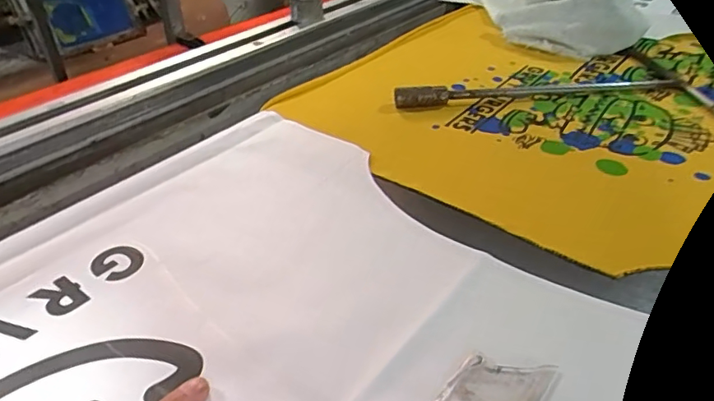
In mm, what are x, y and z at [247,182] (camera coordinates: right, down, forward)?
(-86, -14, 427)

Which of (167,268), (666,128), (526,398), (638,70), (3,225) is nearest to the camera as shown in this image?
(526,398)

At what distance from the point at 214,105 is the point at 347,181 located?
19.3 cm

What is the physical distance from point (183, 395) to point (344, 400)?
0.078 metres

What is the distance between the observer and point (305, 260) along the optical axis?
1.145ft

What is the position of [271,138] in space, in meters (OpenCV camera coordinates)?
(-0.076, -0.055, 0.478)

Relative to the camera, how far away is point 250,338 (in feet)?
0.987

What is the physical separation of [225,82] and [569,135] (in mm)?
335

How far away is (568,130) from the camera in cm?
46.9

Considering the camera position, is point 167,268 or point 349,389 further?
point 167,268

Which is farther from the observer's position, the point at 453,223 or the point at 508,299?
the point at 453,223

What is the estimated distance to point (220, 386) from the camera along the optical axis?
0.907 ft

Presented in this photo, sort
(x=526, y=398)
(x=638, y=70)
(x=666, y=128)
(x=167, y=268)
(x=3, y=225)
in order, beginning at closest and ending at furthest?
1. (x=526, y=398)
2. (x=167, y=268)
3. (x=3, y=225)
4. (x=666, y=128)
5. (x=638, y=70)

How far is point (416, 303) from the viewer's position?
0.315 m

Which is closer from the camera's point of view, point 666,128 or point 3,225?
point 3,225

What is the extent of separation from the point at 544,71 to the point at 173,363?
455 mm

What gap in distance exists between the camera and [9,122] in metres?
0.444

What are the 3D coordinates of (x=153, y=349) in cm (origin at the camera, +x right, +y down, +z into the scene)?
(-11.1, 8.1, 29.5)

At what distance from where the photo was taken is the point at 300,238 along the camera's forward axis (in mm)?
366

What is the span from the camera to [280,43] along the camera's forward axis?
0.603m

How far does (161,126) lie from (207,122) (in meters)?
0.042

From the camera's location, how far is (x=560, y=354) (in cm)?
28.2

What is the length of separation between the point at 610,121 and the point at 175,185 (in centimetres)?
37.4
